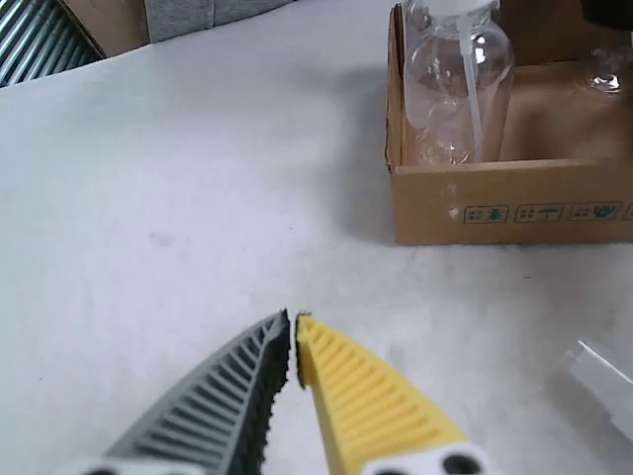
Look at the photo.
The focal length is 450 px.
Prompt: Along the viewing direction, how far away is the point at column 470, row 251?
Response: It's about 25.9 cm away.

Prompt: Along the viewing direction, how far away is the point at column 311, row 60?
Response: It's about 41.8 cm away.

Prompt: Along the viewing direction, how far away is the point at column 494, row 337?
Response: It's about 22.6 cm away.

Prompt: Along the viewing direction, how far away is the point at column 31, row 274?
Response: It's about 32.2 cm away.

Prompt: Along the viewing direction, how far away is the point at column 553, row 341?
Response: It's about 21.9 cm away.

